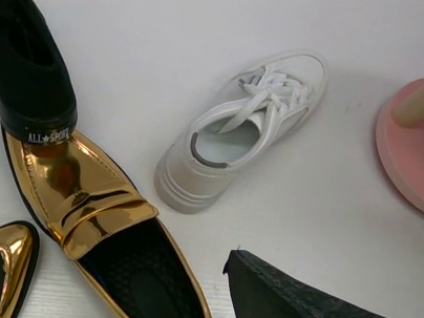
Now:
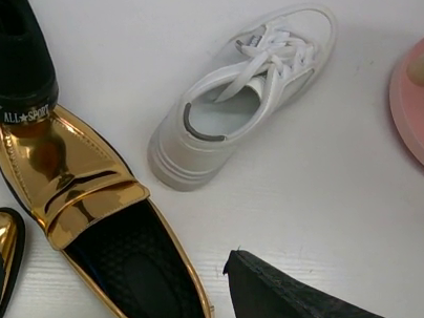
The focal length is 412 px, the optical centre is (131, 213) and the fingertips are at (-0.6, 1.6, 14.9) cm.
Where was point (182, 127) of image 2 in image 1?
[189, 153]
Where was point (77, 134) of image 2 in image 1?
[91, 156]
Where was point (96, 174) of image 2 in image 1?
[108, 193]
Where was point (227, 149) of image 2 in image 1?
[228, 176]
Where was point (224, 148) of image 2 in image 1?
[226, 175]
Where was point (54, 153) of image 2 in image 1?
[69, 173]
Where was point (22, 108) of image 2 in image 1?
[45, 130]
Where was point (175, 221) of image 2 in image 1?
[180, 240]
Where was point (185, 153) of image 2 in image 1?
[190, 178]
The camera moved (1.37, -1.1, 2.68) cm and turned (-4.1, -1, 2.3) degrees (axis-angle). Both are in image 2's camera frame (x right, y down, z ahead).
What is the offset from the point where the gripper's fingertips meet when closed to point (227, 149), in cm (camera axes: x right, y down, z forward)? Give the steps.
In image 1: (228, 176)
Lens distortion: small
Without the rotation = (228, 176) rotated by (4.1, 1, -2.3) degrees = (234, 142)
Parallax in x = 234 - 227 = 7 px, too small to triangulate
Depth ≈ 33.8 cm
Right of the camera = (x - centre x) · depth / focal length = (227 - 131) · 33.8 / 412 = 7.9 cm
Down from the camera = (y - centre y) · depth / focal length = (149 - 213) · 33.8 / 412 = -5.3 cm
Offset = (right, down, depth) - fingertips = (7.9, -5.3, 33.8) - (-0.6, 1.6, 14.9) = (8.5, -6.9, 18.9) cm
Between the fingers? no
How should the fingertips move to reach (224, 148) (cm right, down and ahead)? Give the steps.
In image 1: (226, 175)
Lens distortion: small
Without the rotation = (226, 175) rotated by (4.1, 1, -2.3) degrees = (232, 141)
Parallax in x = 232 - 224 = 8 px, too small to triangulate
Depth ≈ 33.3 cm
Right of the camera = (x - centre x) · depth / focal length = (224 - 131) · 33.3 / 412 = 7.5 cm
Down from the camera = (y - centre y) · depth / focal length = (148 - 213) · 33.3 / 412 = -5.3 cm
Offset = (right, down, depth) - fingertips = (7.5, -5.3, 33.3) - (-0.6, 1.6, 14.9) = (8.1, -6.9, 18.4) cm
Between the fingers? no
